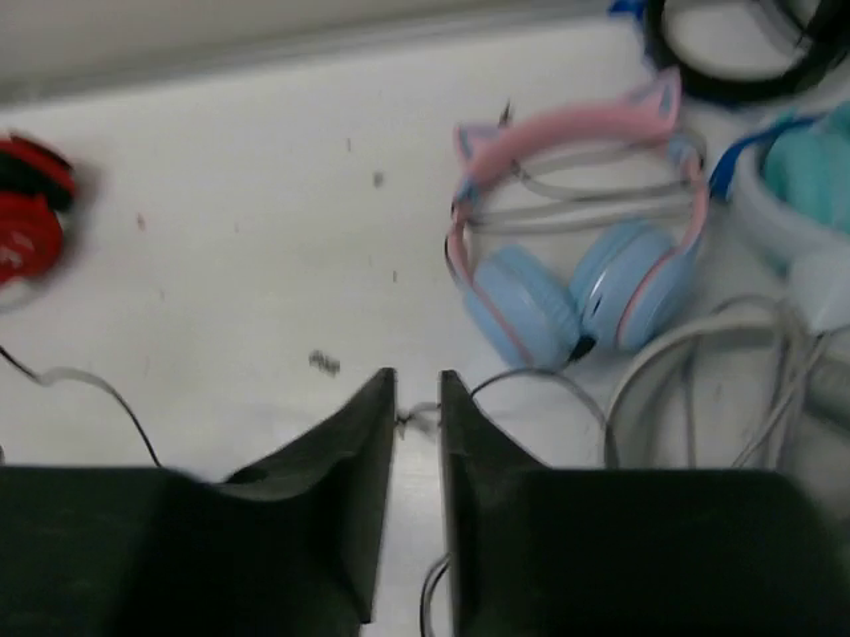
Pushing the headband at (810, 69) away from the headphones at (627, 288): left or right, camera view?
right
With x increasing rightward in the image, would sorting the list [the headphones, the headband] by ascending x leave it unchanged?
yes
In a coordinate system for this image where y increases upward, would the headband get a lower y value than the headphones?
no
